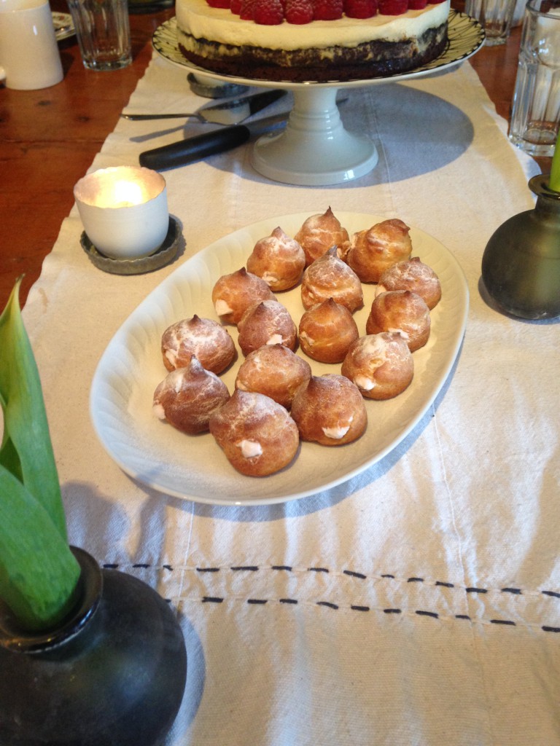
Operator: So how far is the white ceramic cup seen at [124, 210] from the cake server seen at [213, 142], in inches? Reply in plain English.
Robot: The straight-line distance between the white ceramic cup seen at [124, 210] and the cake server seen at [213, 142] is 8.2 inches.
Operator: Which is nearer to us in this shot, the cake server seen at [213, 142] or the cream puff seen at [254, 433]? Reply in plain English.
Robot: Looking at the cake server seen at [213, 142] and the cream puff seen at [254, 433], the camera sits closer to the cream puff.
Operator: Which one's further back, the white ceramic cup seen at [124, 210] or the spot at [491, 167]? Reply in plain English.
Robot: Between the white ceramic cup seen at [124, 210] and the spot at [491, 167], the object deeper in the scene is the spot at [491, 167].
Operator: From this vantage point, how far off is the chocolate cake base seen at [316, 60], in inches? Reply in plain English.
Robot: The chocolate cake base seen at [316, 60] lies at roughly 29.5 inches from the camera.
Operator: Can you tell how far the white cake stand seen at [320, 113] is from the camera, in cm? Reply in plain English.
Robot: The camera is separated from the white cake stand seen at [320, 113] by 84.2 centimeters.
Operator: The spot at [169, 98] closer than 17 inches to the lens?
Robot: no
